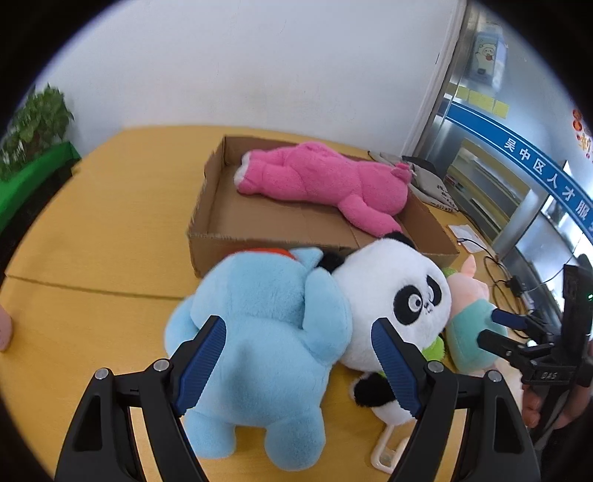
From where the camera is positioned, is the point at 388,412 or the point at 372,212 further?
the point at 372,212

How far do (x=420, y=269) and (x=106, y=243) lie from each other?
42.2cm

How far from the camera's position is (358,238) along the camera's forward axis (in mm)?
417

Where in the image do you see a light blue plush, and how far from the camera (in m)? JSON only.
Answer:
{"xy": [259, 341], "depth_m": 0.148}

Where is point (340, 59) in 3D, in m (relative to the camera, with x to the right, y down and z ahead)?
(0.167, -0.750, 0.636)

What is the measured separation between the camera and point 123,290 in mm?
228

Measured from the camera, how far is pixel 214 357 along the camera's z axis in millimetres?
94

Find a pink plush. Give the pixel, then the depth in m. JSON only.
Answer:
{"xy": [319, 185], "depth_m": 0.408}

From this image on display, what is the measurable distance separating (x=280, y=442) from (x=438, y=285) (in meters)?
0.20

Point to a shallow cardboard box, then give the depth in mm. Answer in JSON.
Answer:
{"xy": [208, 237], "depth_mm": 227}

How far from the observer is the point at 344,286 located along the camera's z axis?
0.19m

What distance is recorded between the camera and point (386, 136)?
90.9 centimetres

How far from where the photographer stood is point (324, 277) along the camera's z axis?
191mm

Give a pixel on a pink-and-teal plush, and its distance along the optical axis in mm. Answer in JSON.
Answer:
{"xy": [470, 326], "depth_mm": 234}

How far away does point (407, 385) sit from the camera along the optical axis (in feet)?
0.22

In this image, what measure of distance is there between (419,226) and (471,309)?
0.785 feet

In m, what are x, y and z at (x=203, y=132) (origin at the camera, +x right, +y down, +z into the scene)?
(-0.322, -0.408, 0.648)

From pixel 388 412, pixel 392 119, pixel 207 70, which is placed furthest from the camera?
pixel 392 119

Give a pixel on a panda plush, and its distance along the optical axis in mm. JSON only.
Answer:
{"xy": [393, 304], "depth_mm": 173}

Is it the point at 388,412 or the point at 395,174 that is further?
the point at 395,174

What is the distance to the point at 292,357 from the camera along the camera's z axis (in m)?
0.15

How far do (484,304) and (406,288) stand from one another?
0.19m
